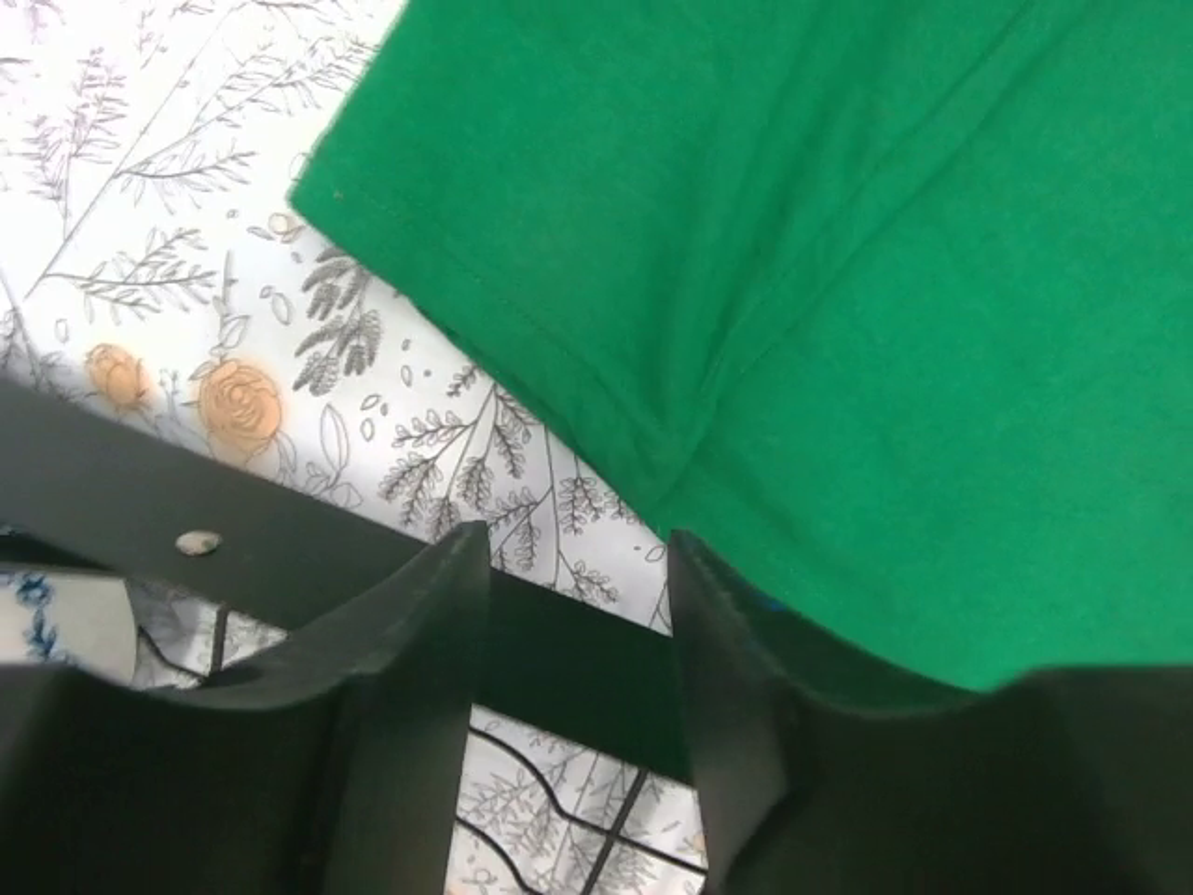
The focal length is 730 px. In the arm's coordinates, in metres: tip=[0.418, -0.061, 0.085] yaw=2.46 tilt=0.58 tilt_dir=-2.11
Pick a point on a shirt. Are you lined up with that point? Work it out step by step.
Shirt: at (839, 282)
Spot straight below the gripper: (599, 447)
Error right in the picture ≈ 0.062 m
Error up in the picture ≈ 0.049 m
Picture right, in the arm's axes = (cos(yaw), sin(yaw)) = (cos(2.46), sin(2.46)) = (-0.777, 0.630)
Picture up, in the arm's axes = (-sin(yaw), cos(yaw)) = (-0.630, -0.777)
Move = error right · picture right + error up · picture up = 0.062 · (-0.777, 0.630) + 0.049 · (-0.630, -0.777) = (-0.079, 0.001) m
Goal = tip + move = (0.418, -0.061) + (-0.079, 0.001) = (0.339, -0.060) m
Distance to move = √((-0.079)² + 0.001²) = 0.079 m
Lined up (within 0.02 m)? 0.079 ≥ 0.02, so no
